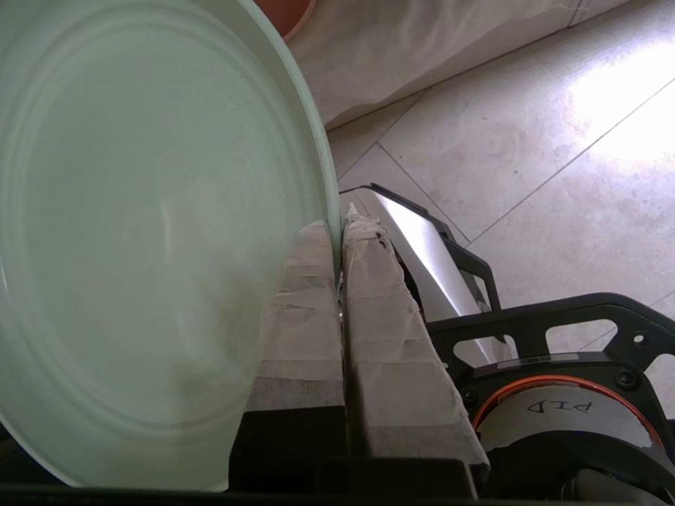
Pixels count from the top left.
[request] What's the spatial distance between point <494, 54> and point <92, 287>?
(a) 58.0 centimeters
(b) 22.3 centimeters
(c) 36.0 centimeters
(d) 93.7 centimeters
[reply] d
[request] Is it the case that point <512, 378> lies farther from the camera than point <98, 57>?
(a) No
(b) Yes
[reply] b
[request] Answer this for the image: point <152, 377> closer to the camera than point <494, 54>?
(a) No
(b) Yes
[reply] b
